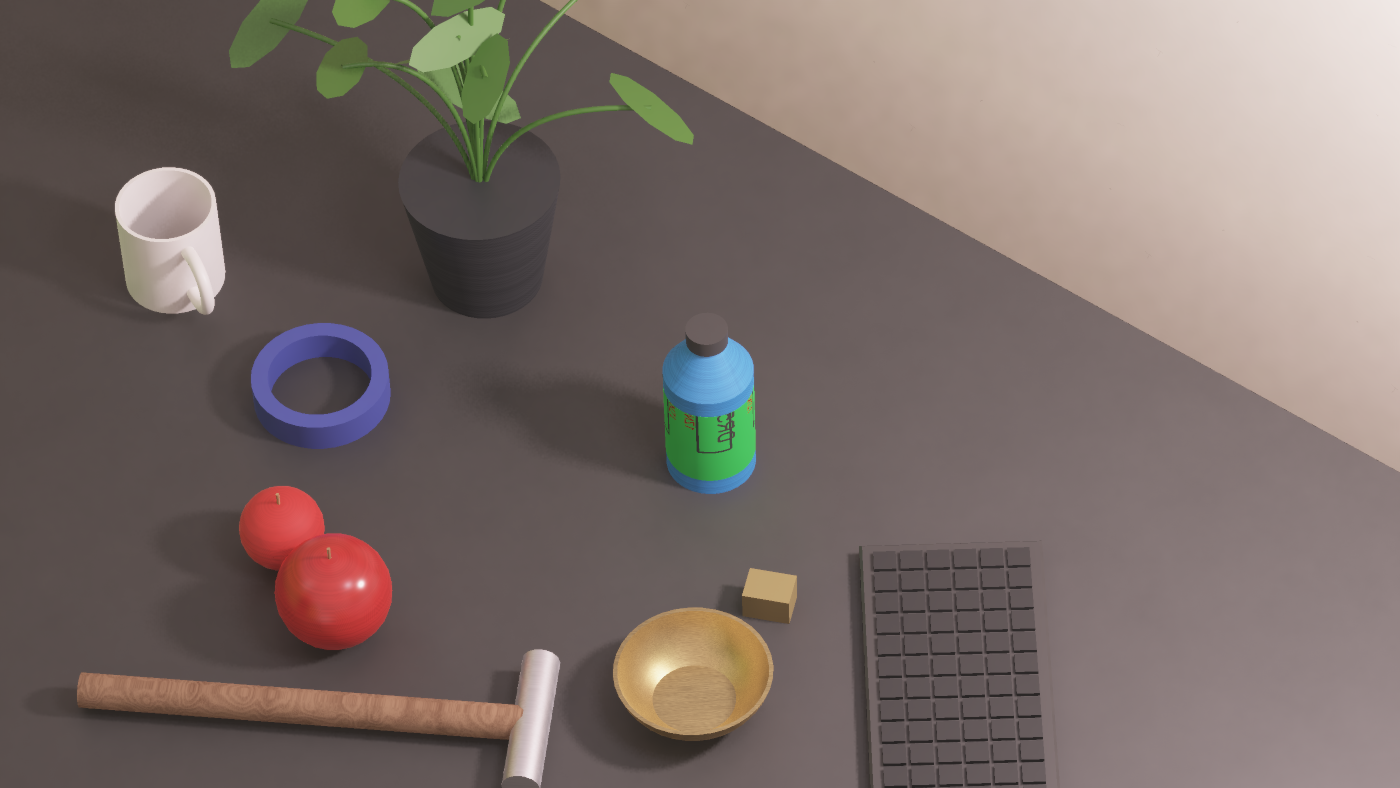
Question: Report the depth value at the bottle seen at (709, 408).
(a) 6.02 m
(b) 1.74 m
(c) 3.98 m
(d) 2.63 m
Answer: (c) 3.98 m

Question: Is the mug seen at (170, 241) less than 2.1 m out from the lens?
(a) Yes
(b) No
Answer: (b) No

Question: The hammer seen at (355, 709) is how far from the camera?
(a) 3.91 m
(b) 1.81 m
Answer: (a) 3.91 m

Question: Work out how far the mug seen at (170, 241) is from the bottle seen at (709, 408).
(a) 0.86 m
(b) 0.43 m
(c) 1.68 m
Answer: (b) 0.43 m

